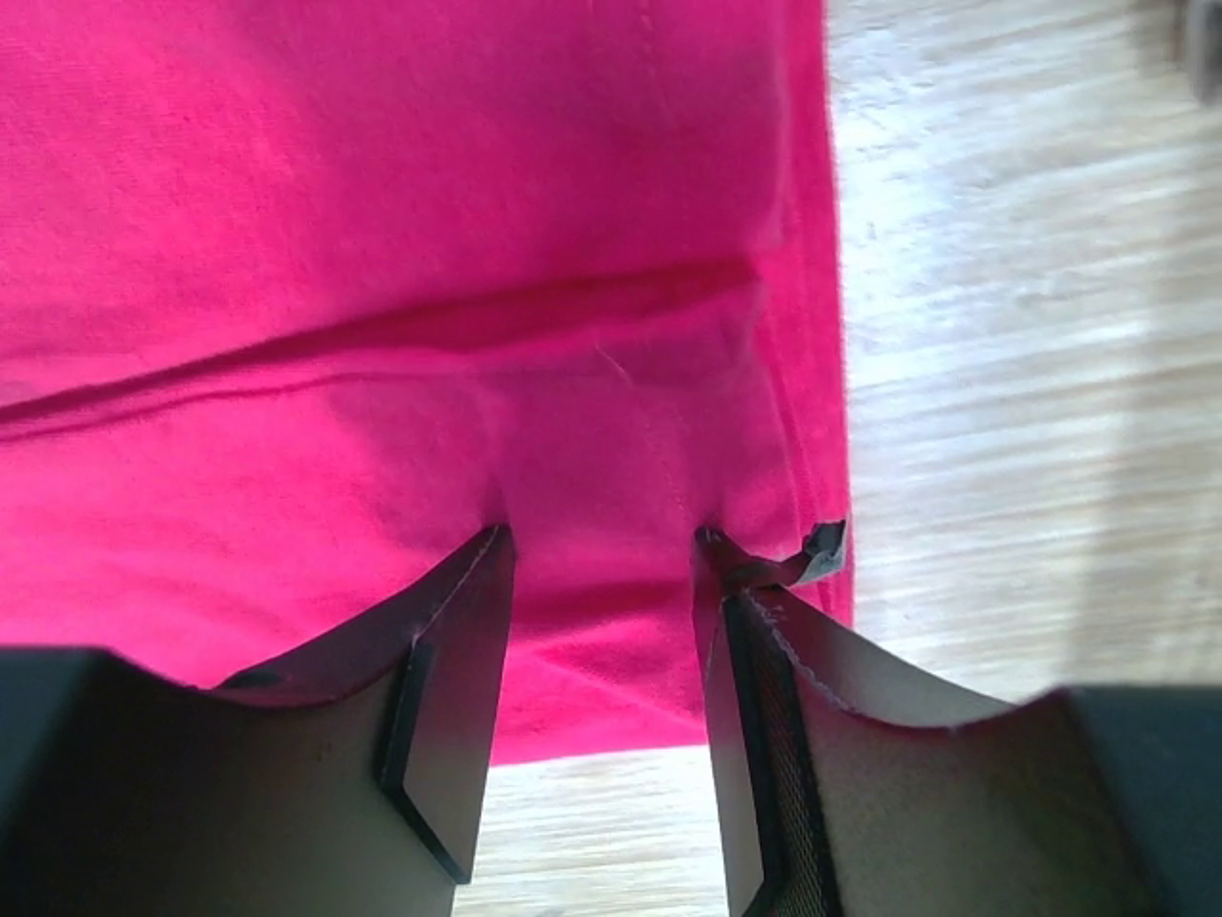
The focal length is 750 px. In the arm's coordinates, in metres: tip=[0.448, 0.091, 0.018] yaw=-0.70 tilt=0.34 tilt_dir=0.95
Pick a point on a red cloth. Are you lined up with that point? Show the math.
Red cloth: pixel (375, 277)
Spot straight below the gripper: (600, 546)
Gap right in the image ≈ -0.037 m
Gap up in the image ≈ 0.054 m
Image right, in the arm's axes = (cos(yaw), sin(yaw)) = (cos(-0.70), sin(-0.70)) = (0.765, -0.644)
Image up, in the arm's axes = (-sin(yaw), cos(yaw)) = (0.644, 0.765)
Move = gap right * image right + gap up * image up = -0.037 * (0.765, -0.644) + 0.054 * (0.644, 0.765) = (0.006, 0.065) m
Target = tip + move = (0.448, 0.091) + (0.006, 0.065) = (0.454, 0.156) m
Length of the move = sqrt(0.006^2 + 0.065^2) = 0.065 m
Lined up (within 0.02 m)? 0.065 >= 0.02, so no
